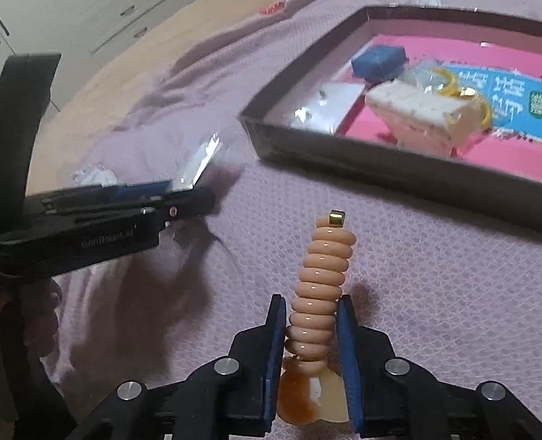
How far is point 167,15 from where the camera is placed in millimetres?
1960

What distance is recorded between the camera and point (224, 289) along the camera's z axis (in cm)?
18.4

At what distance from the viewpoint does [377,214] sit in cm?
16.8

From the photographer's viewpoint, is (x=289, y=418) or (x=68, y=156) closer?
(x=289, y=418)

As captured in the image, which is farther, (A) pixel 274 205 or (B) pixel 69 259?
(A) pixel 274 205

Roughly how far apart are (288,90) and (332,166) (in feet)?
0.315

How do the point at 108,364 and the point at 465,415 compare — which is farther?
the point at 108,364

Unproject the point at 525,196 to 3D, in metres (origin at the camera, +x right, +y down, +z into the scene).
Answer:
(0.115, -0.012, 0.111)

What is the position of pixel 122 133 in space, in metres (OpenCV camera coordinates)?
(-0.212, -0.121, 0.406)

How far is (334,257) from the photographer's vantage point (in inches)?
4.64

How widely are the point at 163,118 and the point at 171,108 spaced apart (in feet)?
0.055

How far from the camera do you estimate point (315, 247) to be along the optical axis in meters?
0.121

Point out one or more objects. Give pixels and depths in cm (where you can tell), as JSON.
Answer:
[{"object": "peach spiral hair tie", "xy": [321, 280]}, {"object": "packet", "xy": [199, 163], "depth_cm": 22.2}, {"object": "pink floor", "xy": [504, 160], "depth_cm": 15.3}]

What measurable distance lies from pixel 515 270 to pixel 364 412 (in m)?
0.112

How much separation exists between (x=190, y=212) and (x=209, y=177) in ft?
0.193

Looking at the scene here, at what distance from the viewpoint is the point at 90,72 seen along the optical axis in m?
1.727

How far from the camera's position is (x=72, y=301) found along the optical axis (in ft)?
0.832

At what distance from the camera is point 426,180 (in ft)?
0.488
